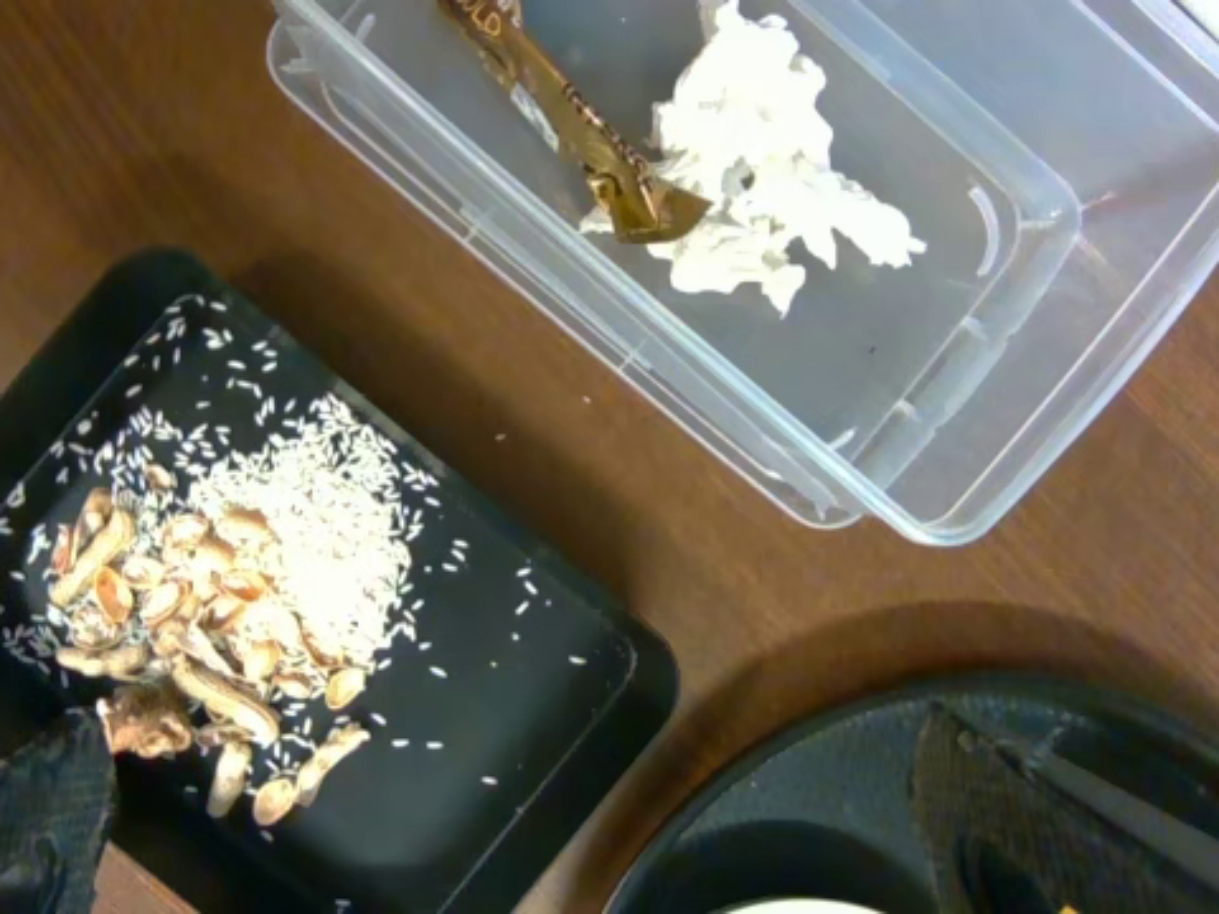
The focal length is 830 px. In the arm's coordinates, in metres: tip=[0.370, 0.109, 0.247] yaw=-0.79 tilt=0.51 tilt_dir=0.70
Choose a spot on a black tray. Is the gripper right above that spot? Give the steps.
Black tray: at (420, 839)
Going straight down, the gripper lands at: (488, 572)
Offset right in the picture ≈ -0.026 m
Offset up in the picture ≈ -0.112 m
Picture right, in the arm's axes = (cos(yaw), sin(yaw)) = (cos(-0.79), sin(-0.79)) = (0.704, -0.710)
Picture up, in the arm's axes = (-sin(yaw), cos(yaw)) = (0.710, 0.704)
Move = offset right × picture right + offset up × picture up = -0.026 × (0.704, -0.710) + (-0.112) × (0.710, 0.704) = (-0.098, -0.060) m
Target = tip + move = (0.370, 0.109) + (-0.098, -0.060) = (0.272, 0.049) m
Distance to move = √((-0.098)² + (-0.060)²) = 0.115 m
Lined up (within 0.02 m)? 0.115 ≥ 0.02, so no
